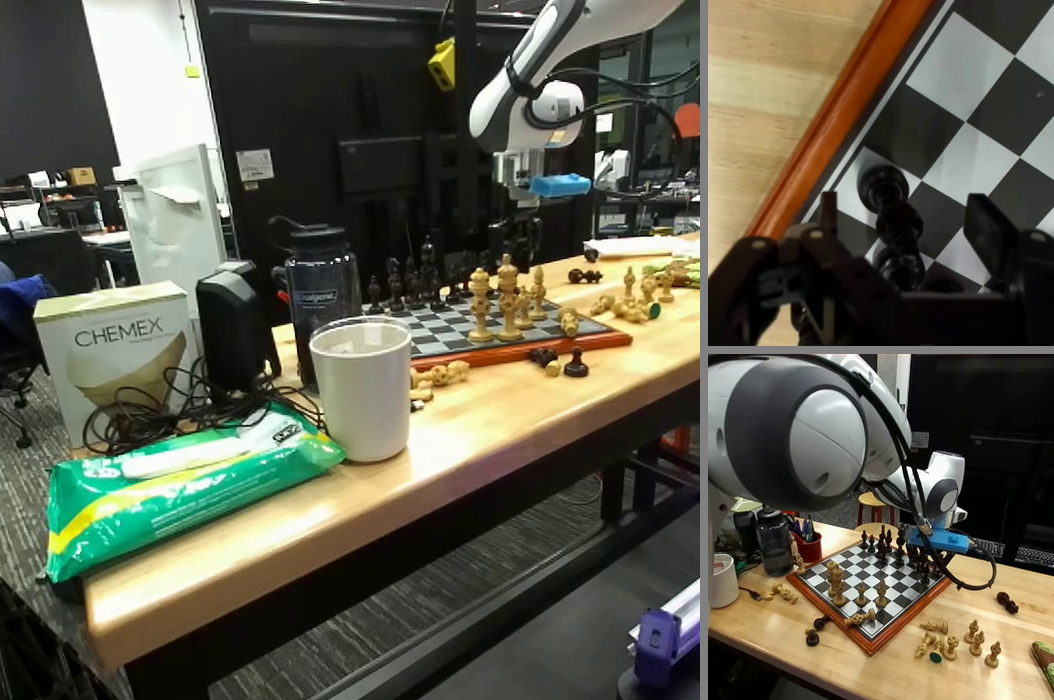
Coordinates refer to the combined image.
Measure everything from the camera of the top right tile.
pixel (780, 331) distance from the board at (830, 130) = 6.2 inches
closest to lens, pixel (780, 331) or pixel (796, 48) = pixel (796, 48)
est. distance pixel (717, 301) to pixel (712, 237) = 6.0 inches
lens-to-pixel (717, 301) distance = 3.3 inches
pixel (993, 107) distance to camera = 7.7 inches
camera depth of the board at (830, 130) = 7.6 inches
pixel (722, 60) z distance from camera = 7.2 inches
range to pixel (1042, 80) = 7.6 inches
